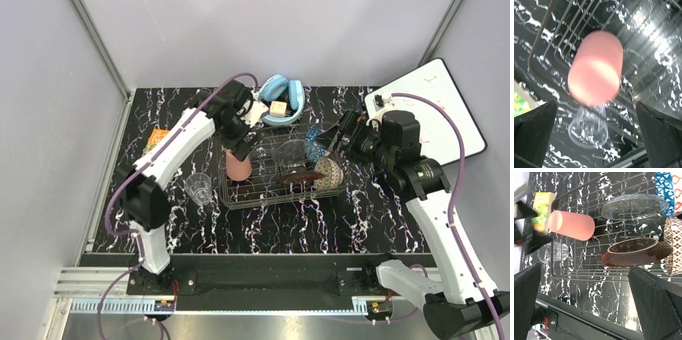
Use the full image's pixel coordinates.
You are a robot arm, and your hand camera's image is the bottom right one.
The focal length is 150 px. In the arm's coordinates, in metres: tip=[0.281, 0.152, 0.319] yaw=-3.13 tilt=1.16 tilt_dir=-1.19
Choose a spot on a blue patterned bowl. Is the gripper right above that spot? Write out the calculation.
Blue patterned bowl: at (675, 187)
Where the gripper would land: (663, 269)
Gap right in the picture ~ 0.064 m
Gap up in the picture ~ 0.139 m
Picture right, in the arm's axes = (cos(yaw), sin(yaw)) = (cos(-3.13), sin(-3.13)) = (-1.000, -0.012)
Picture up, in the arm's axes = (-sin(yaw), cos(yaw)) = (0.012, -1.000)
Move = gap right * picture right + gap up * picture up = 0.064 * (-1.000, -0.012) + 0.139 * (0.012, -1.000) = (-0.062, -0.140) m
Target = tip + move = (0.281, 0.152) + (-0.062, -0.140) = (0.219, 0.012) m
Distance to move = sqrt((-0.062)**2 + (-0.140)**2) = 0.153 m
Lined up (within 0.02 m)? 0.153 >= 0.02, so no
